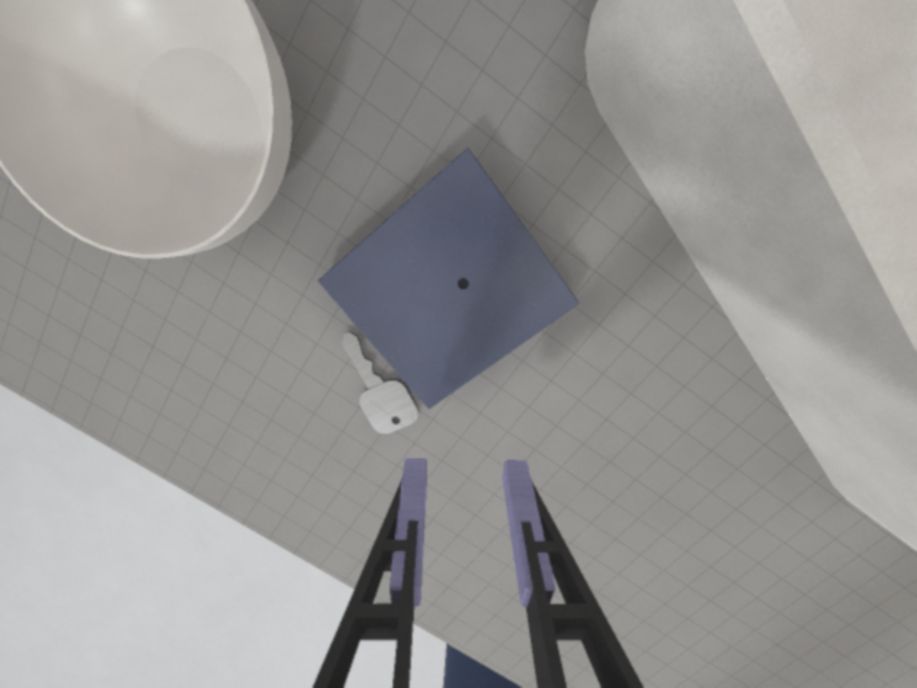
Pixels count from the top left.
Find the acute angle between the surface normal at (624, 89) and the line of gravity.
90°.
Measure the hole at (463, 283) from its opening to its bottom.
6 mm.
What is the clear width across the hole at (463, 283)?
4 mm.
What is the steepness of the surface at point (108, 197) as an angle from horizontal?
53°.
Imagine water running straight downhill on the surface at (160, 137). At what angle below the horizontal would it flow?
0°.
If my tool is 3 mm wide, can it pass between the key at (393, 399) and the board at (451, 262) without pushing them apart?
Yes.
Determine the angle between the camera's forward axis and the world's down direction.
17°.
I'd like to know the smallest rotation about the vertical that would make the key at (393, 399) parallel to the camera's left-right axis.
64°.
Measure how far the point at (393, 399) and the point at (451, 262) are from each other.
64 mm.
